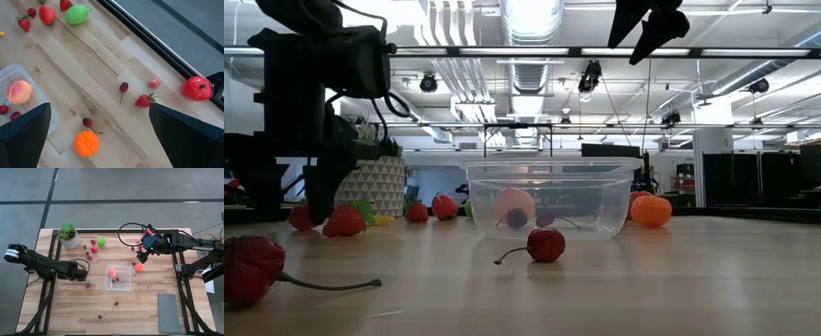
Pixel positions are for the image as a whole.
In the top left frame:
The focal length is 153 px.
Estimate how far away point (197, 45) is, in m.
1.416
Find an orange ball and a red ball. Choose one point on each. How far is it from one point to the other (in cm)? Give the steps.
Orange ball: at (86, 143), depth ≈ 30.9 cm
Red ball: at (197, 88), depth ≈ 33.9 cm
Difference in the image plane ≈ 27.0 cm
Depth difference = 33.9 - 30.9 = 3.0 cm
Straight-line distance = √(difference in the image plane² + depth difference²) = √(27.0² + 3.0²) = 27.2 cm
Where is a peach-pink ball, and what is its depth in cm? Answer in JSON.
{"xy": [20, 91], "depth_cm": 33.1}
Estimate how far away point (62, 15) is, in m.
0.451
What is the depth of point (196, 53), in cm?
138.8
